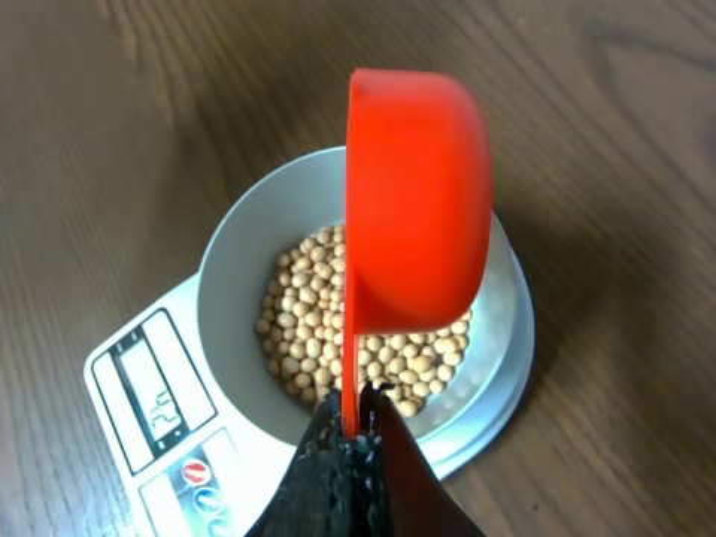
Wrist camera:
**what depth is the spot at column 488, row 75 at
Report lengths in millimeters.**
about 301 mm

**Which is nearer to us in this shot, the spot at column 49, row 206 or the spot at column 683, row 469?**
the spot at column 683, row 469

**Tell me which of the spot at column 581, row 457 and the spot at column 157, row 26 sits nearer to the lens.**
the spot at column 581, row 457

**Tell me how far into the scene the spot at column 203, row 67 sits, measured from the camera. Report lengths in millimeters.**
about 342 mm

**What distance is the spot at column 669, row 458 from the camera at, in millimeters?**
about 216 mm

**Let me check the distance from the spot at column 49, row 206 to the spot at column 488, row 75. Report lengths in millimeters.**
about 303 mm

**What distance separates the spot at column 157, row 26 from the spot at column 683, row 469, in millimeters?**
about 433 mm

